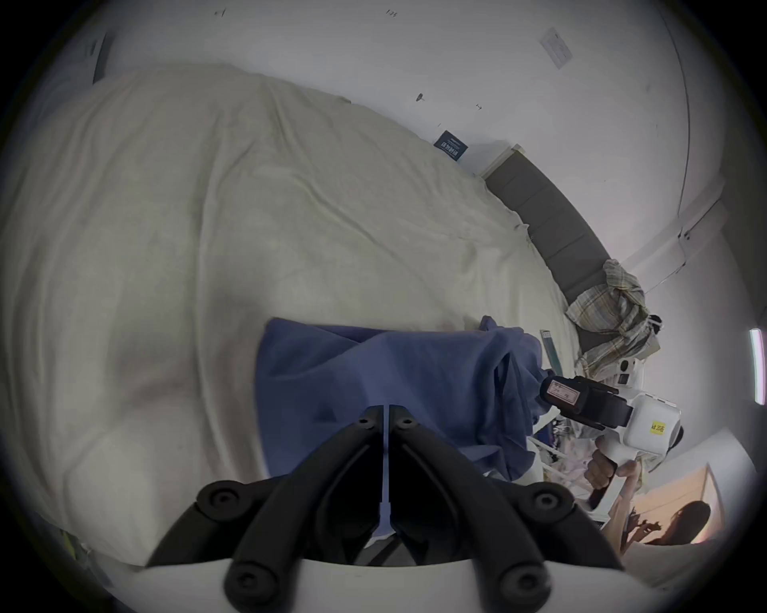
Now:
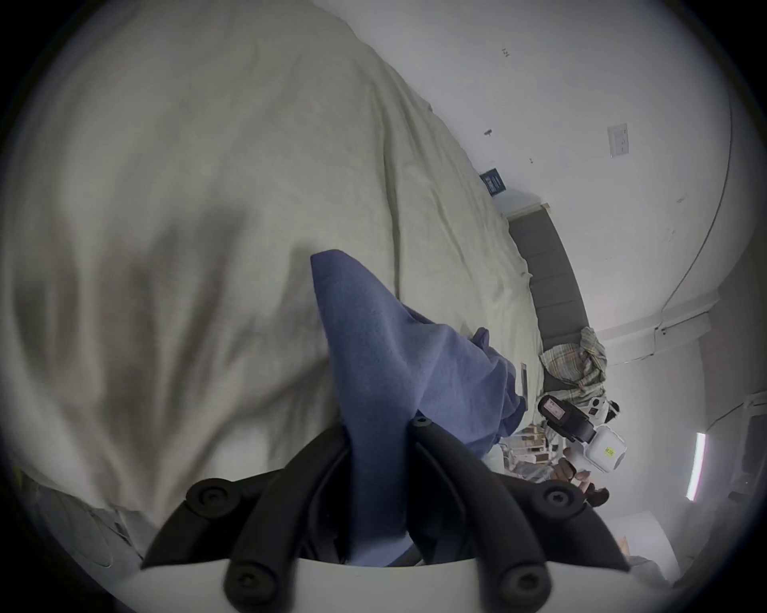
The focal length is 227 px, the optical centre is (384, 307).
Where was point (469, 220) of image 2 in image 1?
[398, 189]
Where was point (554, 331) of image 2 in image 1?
[574, 278]
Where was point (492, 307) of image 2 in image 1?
[461, 279]
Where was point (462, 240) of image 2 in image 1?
[376, 214]
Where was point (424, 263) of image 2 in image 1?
[267, 272]
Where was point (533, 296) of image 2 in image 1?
[538, 247]
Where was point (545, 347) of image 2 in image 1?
[569, 300]
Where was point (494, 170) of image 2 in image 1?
[446, 133]
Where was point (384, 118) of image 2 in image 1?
[229, 136]
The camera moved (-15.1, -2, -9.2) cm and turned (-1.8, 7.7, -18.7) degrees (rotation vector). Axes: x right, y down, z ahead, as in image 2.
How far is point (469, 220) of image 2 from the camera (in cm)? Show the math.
Same point in image 1: (398, 189)
Lens distortion: too large to triangulate
Depth ≈ 47.9 cm
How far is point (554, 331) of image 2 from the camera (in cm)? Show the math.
Same point in image 1: (574, 278)
Lens distortion: too large to triangulate
Depth ≈ 85.6 cm
